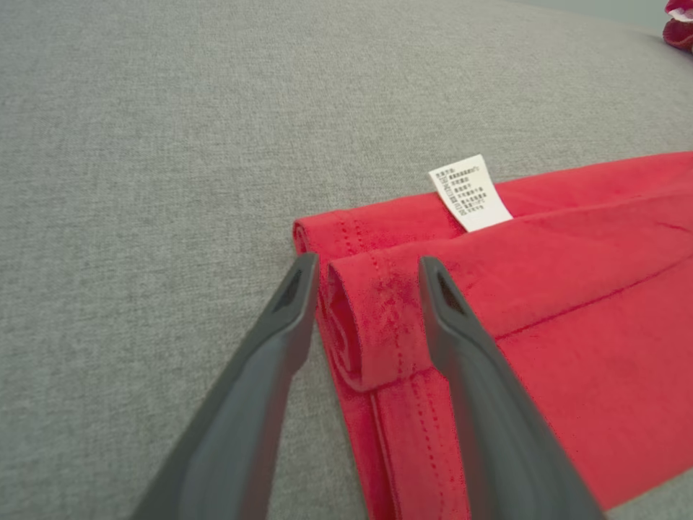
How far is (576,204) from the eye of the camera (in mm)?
162

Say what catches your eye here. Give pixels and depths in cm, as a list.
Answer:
- folded red hem [364, 326]: 10.1 cm

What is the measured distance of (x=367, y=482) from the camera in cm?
10.1

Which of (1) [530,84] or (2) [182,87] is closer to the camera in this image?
(2) [182,87]

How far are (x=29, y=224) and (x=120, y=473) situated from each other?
0.091 meters

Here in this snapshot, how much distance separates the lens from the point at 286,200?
144 millimetres

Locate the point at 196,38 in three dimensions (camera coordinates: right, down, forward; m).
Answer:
(-0.086, -0.128, 0.196)

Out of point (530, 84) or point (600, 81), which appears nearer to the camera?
point (530, 84)

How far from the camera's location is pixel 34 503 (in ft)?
0.287

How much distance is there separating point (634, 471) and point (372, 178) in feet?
0.478

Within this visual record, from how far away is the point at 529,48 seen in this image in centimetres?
26.0

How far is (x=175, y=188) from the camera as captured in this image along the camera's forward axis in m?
0.138

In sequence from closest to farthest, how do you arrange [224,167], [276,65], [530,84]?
[224,167] < [276,65] < [530,84]

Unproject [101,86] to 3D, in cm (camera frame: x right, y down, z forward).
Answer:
(-11.7, -8.3, 16.2)

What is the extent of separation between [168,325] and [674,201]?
22.5 cm

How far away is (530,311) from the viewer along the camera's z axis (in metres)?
0.126

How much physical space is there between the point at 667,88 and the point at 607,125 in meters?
0.128

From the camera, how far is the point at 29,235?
0.392 feet
